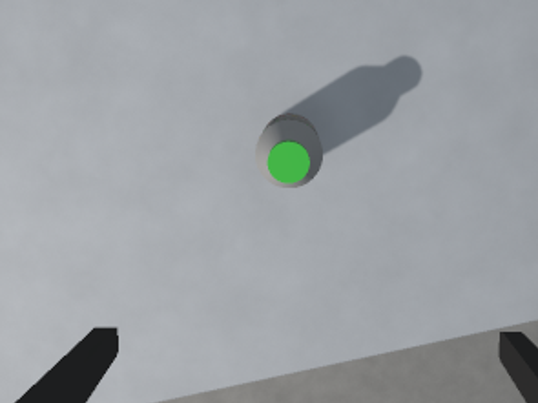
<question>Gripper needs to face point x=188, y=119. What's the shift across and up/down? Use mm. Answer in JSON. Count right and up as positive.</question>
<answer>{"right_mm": -113, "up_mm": 20}</answer>
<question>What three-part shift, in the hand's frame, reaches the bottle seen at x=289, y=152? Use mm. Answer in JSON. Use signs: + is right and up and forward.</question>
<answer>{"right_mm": -16, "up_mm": 7, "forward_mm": 268}</answer>
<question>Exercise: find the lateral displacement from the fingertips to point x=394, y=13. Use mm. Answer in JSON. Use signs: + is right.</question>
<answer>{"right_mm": 75}</answer>
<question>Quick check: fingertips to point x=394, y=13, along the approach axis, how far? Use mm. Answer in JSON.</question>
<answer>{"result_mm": 397}</answer>
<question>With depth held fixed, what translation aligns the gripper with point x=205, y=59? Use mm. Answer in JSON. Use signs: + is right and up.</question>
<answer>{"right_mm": -96, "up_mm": 75}</answer>
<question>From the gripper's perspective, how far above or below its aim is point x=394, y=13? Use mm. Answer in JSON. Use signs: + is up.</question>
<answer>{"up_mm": 115}</answer>
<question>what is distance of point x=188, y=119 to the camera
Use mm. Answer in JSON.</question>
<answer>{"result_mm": 516}</answer>
